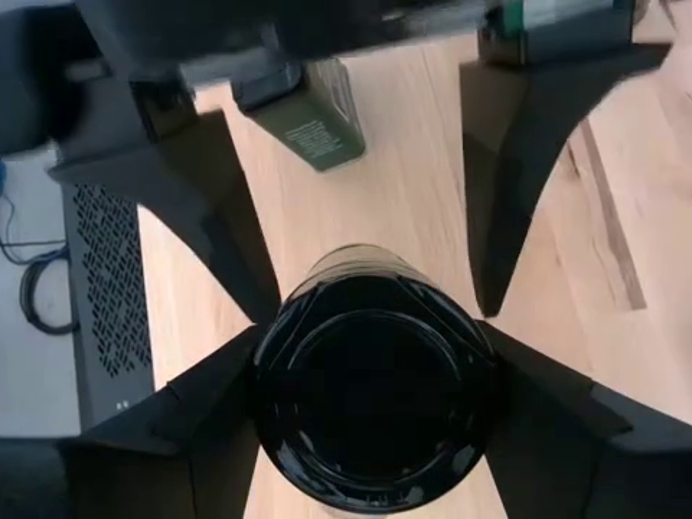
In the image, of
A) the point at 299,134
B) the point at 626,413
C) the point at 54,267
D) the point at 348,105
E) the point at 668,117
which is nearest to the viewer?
the point at 626,413

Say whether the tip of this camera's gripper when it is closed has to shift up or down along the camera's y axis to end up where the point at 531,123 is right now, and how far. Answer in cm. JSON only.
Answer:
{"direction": "up", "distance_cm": 5.1}

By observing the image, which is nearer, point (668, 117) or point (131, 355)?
point (668, 117)

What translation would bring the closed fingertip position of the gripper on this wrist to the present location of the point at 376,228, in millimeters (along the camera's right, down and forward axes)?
(10, -36, 135)

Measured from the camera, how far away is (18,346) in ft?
4.840

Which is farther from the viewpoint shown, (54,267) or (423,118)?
(54,267)

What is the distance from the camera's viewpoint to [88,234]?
2.270ft

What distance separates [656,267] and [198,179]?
0.331 meters

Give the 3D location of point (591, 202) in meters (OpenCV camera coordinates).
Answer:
(0.180, -0.042, 0.348)

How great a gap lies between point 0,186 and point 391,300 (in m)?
1.973

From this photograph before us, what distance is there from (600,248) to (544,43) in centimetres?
28.4

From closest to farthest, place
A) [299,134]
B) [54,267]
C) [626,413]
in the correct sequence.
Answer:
[626,413] < [299,134] < [54,267]

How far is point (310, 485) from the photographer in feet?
0.264

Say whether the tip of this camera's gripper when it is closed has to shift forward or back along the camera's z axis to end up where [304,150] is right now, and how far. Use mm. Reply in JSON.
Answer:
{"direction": "forward", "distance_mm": 116}

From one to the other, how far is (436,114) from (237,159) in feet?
0.433

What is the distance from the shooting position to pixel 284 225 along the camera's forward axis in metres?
0.262

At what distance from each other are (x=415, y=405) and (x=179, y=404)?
0.127 ft

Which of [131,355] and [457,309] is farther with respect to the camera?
[131,355]

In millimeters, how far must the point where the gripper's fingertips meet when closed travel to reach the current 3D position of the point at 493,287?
45

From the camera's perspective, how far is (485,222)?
0.126 m

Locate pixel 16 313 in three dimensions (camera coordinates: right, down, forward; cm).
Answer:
(-109.6, 18.0, 149.6)

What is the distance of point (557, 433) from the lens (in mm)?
70

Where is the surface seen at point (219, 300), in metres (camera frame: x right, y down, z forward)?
(-0.074, 0.024, 0.270)

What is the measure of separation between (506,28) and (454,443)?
8.7cm

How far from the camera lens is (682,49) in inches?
13.45

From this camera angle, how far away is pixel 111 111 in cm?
9.9

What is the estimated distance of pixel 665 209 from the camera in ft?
1.089
